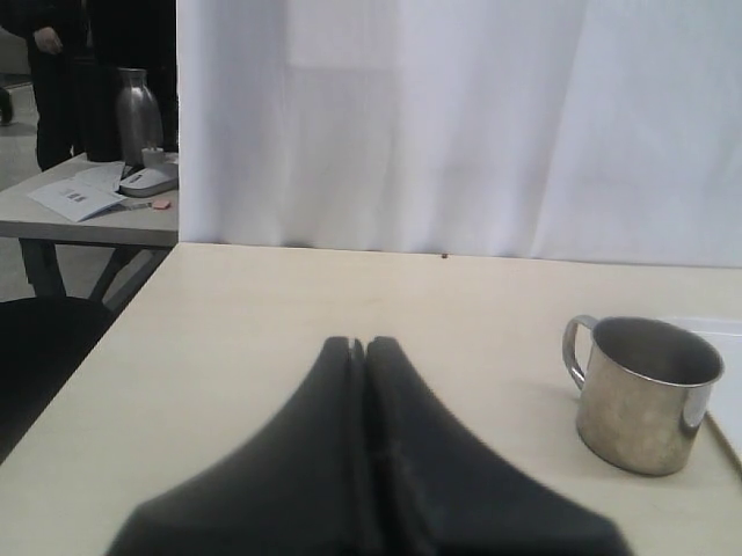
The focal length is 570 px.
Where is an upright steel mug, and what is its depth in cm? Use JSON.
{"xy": [644, 394], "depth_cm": 37.5}
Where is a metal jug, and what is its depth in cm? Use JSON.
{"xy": [137, 116], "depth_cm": 94.9}
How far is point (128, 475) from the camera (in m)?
0.376
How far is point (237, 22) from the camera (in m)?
0.593
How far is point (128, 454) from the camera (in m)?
0.392
